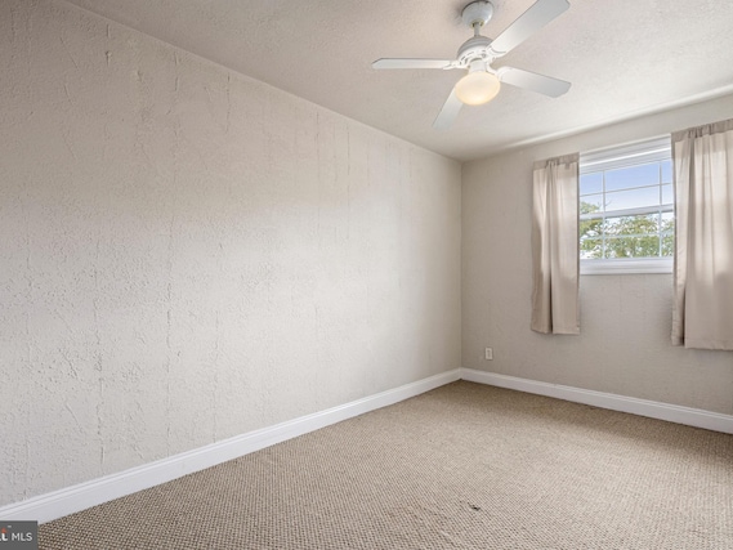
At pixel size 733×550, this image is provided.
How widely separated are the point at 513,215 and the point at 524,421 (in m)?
1.97

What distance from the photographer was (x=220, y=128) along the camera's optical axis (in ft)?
7.60

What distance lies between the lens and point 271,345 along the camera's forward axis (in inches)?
99.8

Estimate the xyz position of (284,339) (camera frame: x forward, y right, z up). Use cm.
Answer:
(261, -57, -45)

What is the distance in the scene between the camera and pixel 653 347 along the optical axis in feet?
9.97

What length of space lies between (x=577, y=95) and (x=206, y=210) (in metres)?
2.67

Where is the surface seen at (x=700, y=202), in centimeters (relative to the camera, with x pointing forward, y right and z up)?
(276, 240, 52)

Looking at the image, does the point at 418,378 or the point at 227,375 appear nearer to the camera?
the point at 227,375

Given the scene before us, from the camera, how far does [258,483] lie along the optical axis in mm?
1999

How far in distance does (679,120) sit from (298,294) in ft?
10.4

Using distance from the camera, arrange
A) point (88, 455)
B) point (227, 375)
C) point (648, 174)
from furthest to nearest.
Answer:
point (648, 174)
point (227, 375)
point (88, 455)

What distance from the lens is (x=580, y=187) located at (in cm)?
347

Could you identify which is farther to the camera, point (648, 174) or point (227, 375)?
point (648, 174)

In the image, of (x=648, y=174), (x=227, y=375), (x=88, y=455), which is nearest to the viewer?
(x=88, y=455)

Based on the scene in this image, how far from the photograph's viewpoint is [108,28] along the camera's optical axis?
1905 millimetres

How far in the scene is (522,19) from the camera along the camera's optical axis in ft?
4.77

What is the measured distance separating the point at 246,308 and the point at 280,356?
16.6 inches

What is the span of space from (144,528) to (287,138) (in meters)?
2.34

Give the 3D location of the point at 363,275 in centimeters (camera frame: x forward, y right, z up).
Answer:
(320, -2, 0)

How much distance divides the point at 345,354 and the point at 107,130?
2.11 metres

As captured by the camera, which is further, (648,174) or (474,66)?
(648,174)

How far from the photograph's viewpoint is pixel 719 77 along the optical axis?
250 centimetres

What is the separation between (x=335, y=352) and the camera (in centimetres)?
295
